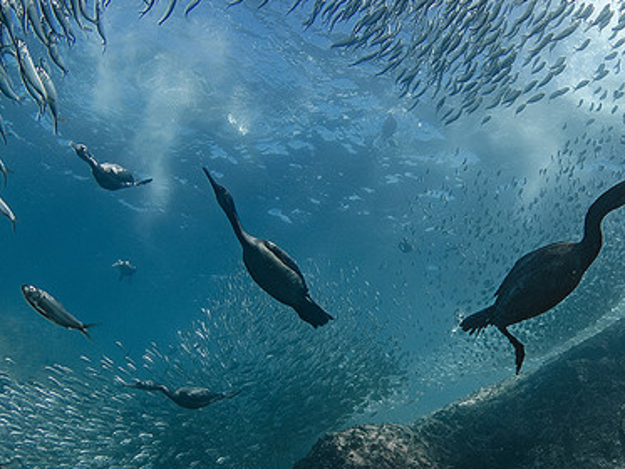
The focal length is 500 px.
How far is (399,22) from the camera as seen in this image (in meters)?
9.33

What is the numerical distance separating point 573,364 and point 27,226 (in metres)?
33.7

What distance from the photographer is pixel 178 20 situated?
16.5 m

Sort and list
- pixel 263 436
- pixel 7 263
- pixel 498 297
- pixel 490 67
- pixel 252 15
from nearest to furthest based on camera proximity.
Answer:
pixel 498 297 < pixel 490 67 < pixel 263 436 < pixel 252 15 < pixel 7 263

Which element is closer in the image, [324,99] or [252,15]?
[252,15]

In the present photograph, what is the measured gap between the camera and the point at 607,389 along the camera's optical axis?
6.54m

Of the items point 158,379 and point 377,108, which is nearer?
point 158,379

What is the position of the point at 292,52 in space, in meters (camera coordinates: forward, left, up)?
(17.21, 0.43, 6.03)

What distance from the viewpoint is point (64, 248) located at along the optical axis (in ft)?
122

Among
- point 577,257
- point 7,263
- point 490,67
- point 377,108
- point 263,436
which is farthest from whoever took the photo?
point 7,263

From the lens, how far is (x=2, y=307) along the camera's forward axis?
1729 inches

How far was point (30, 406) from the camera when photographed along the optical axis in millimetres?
14467

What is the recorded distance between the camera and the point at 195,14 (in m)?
16.3

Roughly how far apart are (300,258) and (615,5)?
75.5 ft

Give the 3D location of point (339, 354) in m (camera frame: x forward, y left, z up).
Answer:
(14.72, -0.93, -3.47)

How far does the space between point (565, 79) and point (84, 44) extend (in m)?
15.6

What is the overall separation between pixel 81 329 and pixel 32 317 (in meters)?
40.7

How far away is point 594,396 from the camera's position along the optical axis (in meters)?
6.48

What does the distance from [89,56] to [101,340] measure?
41696 mm

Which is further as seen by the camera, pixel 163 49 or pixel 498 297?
pixel 163 49

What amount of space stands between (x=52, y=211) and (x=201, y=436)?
23.1 m

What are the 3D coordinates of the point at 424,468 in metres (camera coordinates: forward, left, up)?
(5.62, -1.33, -2.71)

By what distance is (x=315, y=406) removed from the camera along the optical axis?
13181mm
